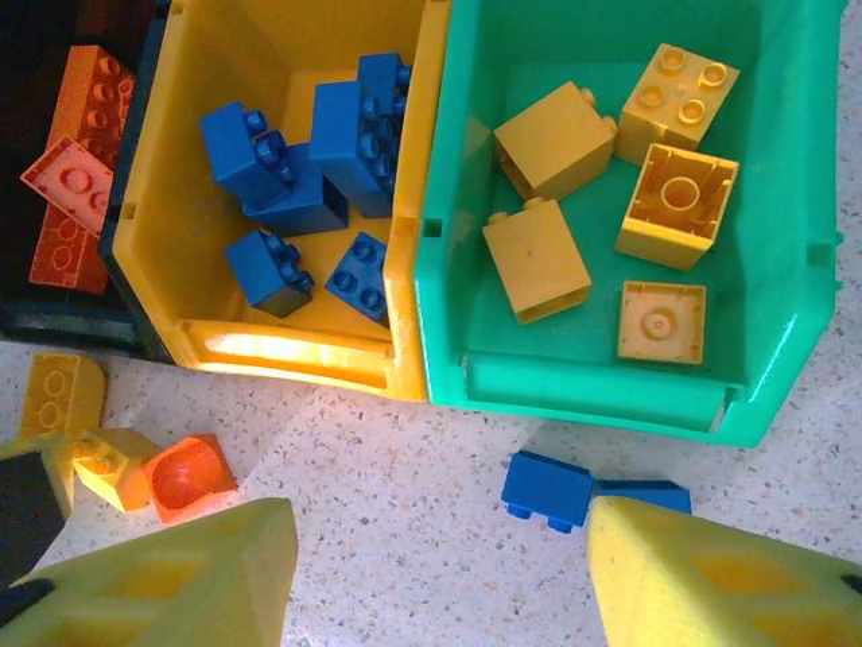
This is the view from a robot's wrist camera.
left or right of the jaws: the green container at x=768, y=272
right
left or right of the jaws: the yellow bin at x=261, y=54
left
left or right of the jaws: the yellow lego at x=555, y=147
right
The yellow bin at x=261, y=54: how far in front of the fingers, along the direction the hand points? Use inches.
8.9 inches
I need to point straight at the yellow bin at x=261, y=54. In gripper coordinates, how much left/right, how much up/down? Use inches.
left: 3.4 inches and up: 3.1 inches
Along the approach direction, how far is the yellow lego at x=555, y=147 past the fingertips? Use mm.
155 millimetres
